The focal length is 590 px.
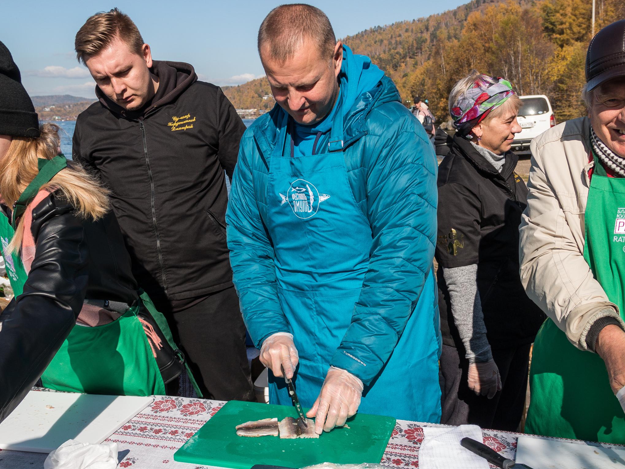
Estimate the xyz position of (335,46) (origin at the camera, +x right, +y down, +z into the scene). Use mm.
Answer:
(74, -607, 1906)

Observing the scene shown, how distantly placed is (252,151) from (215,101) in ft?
4.57

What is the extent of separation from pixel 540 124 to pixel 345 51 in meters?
16.4

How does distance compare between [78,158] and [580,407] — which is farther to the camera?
[78,158]

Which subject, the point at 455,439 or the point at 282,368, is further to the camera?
the point at 282,368

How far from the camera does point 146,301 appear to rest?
250 cm

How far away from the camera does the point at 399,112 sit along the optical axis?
6.31 feet

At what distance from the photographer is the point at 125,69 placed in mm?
3028

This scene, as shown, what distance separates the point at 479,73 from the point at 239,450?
2.35 meters

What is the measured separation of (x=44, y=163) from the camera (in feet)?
6.62

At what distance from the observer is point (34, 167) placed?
2005 millimetres

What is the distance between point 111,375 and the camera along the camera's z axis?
2.12 meters

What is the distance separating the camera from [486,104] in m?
2.93

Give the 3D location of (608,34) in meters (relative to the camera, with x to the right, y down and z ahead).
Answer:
(0.81, -0.54, 1.58)

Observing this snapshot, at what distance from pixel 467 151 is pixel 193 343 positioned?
188 cm

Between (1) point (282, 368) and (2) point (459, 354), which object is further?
(2) point (459, 354)

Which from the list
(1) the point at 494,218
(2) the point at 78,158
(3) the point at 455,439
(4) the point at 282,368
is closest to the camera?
(3) the point at 455,439

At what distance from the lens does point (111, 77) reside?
3.02 metres

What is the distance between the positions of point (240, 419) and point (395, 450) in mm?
479

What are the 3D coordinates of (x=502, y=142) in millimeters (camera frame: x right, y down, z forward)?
(960, -464, 2947)

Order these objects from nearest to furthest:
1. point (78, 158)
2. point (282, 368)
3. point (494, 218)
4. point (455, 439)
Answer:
point (455, 439) < point (282, 368) < point (494, 218) < point (78, 158)

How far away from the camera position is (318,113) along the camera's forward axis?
76.3 inches

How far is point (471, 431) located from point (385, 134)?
922mm
